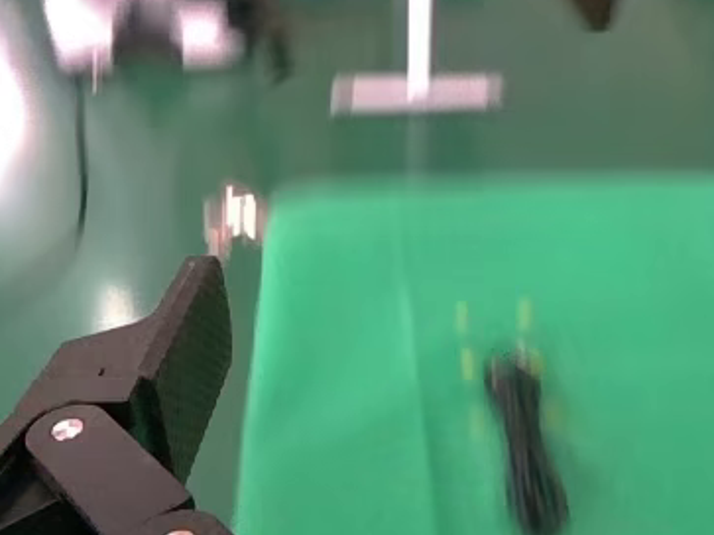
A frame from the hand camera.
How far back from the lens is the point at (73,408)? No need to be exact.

11cm.

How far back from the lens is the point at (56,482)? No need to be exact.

10cm.

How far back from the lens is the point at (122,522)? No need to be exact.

9cm.

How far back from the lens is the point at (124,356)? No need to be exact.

12cm.

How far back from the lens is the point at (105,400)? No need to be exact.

11cm.

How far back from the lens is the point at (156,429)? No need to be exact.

12cm.

